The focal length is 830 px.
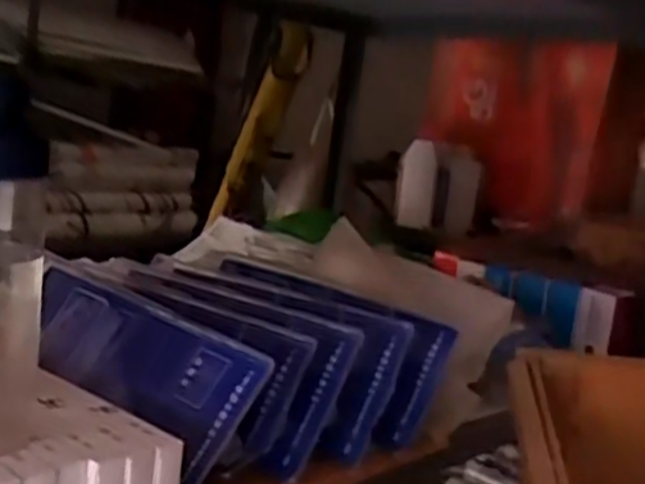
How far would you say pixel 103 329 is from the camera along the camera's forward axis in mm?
725

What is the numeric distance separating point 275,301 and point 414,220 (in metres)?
1.216

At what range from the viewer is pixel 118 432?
544mm

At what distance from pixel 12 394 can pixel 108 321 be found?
0.616 feet

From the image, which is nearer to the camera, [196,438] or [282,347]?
[196,438]

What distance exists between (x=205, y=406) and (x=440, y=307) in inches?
12.71

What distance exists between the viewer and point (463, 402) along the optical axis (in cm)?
83.6

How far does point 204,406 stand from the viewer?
2.014ft

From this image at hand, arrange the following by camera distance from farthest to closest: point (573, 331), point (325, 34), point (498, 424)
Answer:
point (325, 34), point (573, 331), point (498, 424)

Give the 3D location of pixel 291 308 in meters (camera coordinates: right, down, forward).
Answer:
(-0.029, 0.062, 0.766)

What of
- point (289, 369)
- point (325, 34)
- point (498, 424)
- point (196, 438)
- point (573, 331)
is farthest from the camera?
point (325, 34)

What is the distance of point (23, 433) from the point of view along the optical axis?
553mm

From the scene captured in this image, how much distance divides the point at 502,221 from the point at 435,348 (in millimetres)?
753

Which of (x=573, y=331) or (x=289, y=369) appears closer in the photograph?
(x=289, y=369)

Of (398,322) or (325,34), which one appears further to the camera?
(325,34)

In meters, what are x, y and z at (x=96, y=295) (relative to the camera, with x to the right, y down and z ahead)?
(-0.206, 0.049, 0.749)

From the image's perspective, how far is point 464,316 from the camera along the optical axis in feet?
2.795

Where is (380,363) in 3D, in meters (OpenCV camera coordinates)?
(0.051, 0.108, 0.739)

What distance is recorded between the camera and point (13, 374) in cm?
53.3

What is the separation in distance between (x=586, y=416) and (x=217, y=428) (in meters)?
0.275

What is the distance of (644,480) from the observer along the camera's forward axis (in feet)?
2.120

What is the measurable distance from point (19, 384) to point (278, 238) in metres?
0.806

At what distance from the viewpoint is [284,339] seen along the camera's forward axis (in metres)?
0.681
